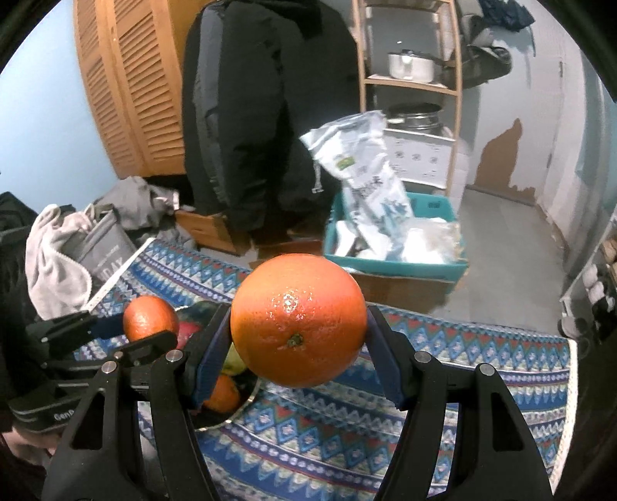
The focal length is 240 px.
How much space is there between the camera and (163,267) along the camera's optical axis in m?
0.55

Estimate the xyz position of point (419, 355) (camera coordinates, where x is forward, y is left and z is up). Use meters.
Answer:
(0.072, -0.044, -0.039)

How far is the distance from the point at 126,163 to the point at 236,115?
84.1 centimetres

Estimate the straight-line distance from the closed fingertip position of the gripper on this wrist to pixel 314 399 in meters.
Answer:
0.25

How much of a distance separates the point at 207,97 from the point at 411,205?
2.125ft

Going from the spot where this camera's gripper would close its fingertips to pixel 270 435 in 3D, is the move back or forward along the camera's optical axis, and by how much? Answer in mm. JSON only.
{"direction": "forward", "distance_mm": 125}

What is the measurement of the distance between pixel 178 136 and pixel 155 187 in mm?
398

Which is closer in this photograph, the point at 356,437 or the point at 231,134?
the point at 356,437

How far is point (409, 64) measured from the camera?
1.542ft

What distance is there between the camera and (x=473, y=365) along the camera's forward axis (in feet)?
0.93

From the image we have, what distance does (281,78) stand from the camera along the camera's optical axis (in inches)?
18.31

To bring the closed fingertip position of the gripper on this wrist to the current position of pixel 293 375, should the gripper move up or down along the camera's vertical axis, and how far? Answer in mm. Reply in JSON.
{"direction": "down", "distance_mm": 18}

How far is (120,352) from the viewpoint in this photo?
108mm

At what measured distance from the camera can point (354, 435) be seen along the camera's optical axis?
0.26 meters

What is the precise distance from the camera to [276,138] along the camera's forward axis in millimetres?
550

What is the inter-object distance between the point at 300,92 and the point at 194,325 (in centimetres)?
56.0

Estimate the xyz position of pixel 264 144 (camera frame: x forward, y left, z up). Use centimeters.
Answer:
(53.5, 8.2, 25.5)

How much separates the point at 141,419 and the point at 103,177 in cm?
127.1

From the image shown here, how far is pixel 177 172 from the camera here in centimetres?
82.7

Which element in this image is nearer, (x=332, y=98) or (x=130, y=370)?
(x=130, y=370)

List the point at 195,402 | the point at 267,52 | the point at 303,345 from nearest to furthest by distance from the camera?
the point at 195,402
the point at 303,345
the point at 267,52

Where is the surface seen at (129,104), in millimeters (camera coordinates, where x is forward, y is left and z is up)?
(640, 677, 582)

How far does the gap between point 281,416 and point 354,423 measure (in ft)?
0.35

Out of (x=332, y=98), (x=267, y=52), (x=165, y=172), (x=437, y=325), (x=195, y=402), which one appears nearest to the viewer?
(x=195, y=402)

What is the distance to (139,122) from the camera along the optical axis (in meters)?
0.70

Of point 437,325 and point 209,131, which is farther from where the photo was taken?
point 209,131

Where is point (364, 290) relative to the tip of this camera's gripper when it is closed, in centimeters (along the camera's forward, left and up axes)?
(45.0, -16.6, -6.6)
